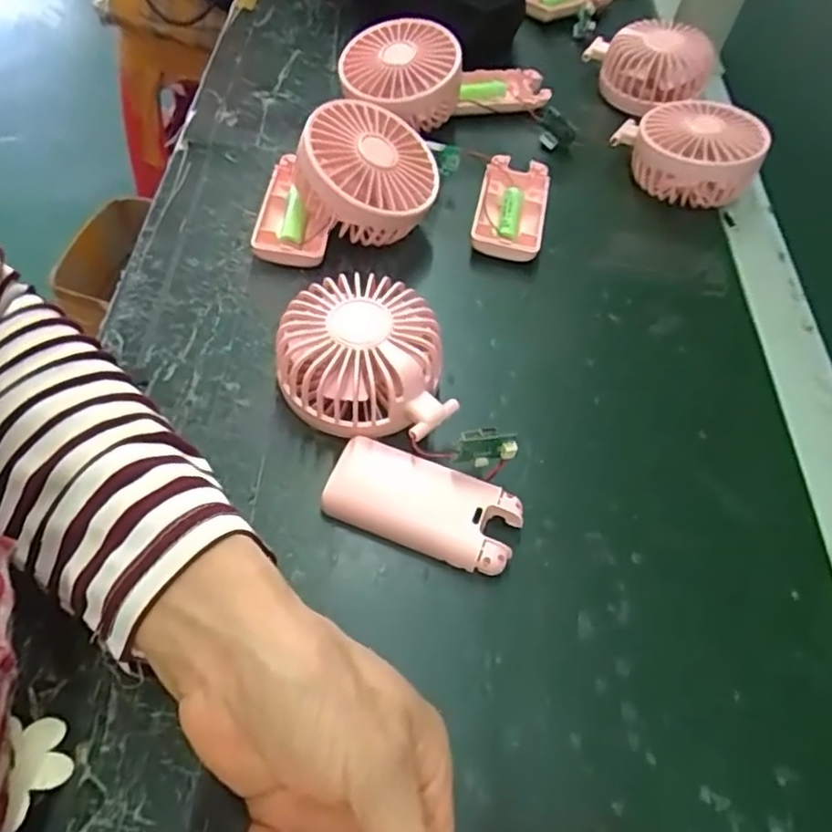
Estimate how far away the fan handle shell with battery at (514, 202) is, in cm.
44.9
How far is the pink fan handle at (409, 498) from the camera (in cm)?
31.9
